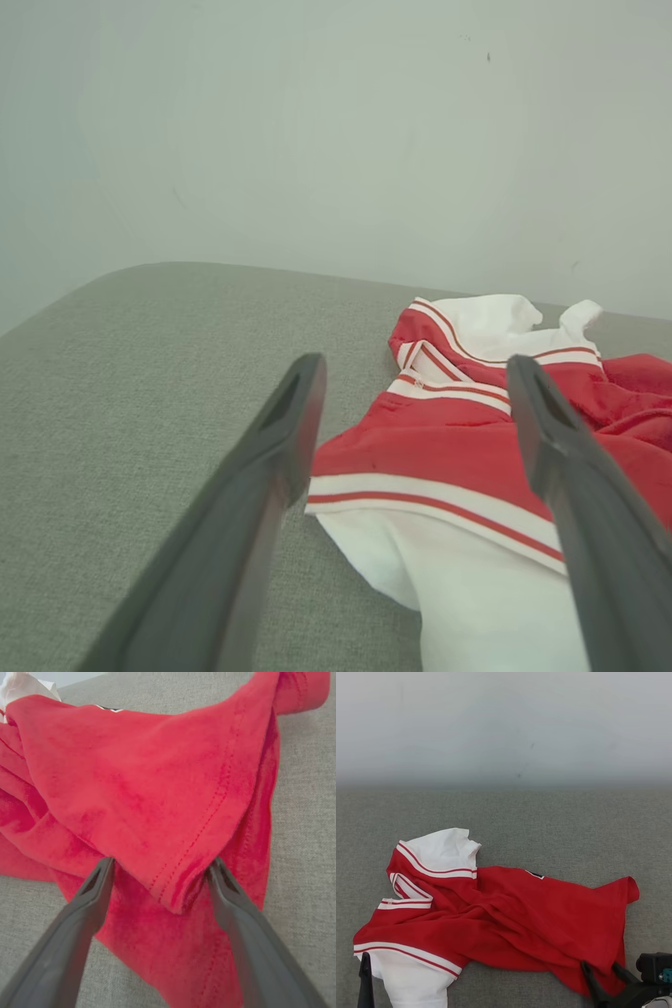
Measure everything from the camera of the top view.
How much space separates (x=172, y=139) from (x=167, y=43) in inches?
4.43

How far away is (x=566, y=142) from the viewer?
1.835 feet

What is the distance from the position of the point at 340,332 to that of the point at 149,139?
0.455 meters

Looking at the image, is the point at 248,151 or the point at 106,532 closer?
the point at 106,532

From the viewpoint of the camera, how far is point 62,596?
0.657 ft

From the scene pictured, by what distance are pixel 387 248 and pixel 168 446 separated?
1.540 ft

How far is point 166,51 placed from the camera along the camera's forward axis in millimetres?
598

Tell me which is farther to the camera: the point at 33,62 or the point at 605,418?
the point at 33,62

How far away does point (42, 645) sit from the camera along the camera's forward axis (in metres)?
0.185

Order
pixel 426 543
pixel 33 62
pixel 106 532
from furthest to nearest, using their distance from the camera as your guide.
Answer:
pixel 33 62 → pixel 106 532 → pixel 426 543

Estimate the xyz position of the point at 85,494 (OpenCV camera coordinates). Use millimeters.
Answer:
(-128, 82, 243)

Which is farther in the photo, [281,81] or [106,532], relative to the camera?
[281,81]

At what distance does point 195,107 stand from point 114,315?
0.350 m

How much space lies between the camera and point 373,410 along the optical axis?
0.779 feet

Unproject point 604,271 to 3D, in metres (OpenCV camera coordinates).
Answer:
(0.400, -0.099, 0.622)

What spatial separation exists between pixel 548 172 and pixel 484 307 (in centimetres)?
35.1

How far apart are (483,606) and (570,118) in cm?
59.8

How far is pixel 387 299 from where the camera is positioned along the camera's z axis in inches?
17.66

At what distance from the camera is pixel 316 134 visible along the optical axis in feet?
2.002

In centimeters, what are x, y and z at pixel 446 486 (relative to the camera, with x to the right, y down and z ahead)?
(5.1, 6.8, 19.6)

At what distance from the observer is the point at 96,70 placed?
2.039 ft

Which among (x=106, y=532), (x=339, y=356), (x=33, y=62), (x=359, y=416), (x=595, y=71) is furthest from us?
(x=33, y=62)

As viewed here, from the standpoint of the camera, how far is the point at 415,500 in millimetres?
196
